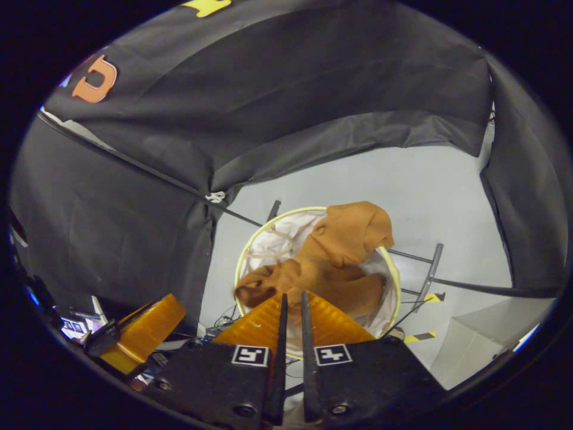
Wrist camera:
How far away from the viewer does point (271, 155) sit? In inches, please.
38.2 inches.
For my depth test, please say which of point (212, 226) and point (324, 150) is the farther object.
Point (212, 226).
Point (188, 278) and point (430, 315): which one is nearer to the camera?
Point (430, 315).
